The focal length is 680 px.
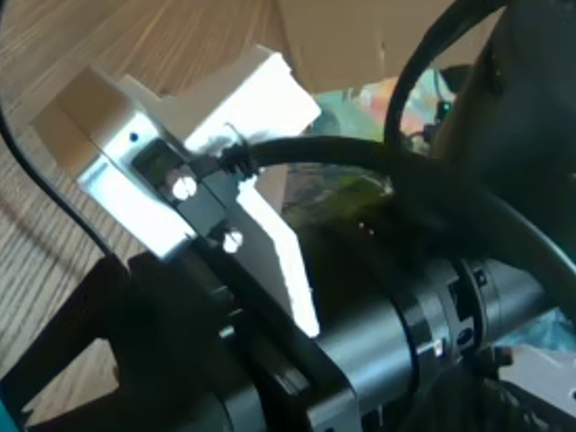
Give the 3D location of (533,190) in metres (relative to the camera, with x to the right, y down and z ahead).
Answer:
(0.054, -0.006, 0.166)

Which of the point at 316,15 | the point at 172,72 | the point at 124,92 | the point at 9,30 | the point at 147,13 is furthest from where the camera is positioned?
the point at 316,15

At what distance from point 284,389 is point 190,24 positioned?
37.2 cm

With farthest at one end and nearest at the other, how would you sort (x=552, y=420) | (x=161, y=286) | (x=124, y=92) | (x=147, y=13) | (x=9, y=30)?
(x=147, y=13) → (x=9, y=30) → (x=161, y=286) → (x=124, y=92) → (x=552, y=420)

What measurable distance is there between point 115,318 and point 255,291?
0.166 feet

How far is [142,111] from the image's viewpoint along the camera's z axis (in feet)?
0.46

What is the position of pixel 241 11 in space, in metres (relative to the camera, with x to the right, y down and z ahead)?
(-0.045, -0.192, 0.631)

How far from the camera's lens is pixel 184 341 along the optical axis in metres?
0.17

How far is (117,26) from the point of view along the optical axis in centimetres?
34.8

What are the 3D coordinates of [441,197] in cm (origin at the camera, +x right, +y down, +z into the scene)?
(3.5, -0.5, 16.8)

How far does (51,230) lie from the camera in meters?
0.26

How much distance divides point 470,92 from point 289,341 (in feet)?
0.24

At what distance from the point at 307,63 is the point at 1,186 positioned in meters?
0.69

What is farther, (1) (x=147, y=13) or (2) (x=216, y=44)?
(2) (x=216, y=44)

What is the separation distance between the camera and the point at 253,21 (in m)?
0.68

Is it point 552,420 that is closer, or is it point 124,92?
point 552,420

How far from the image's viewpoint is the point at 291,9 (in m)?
0.84

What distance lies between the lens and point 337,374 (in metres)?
0.16

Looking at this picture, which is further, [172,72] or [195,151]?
[172,72]

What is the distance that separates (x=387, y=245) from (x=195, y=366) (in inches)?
2.66

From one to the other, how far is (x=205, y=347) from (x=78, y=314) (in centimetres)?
5.2

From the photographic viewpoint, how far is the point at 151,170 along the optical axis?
0.14 meters

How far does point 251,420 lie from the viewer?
0.15m
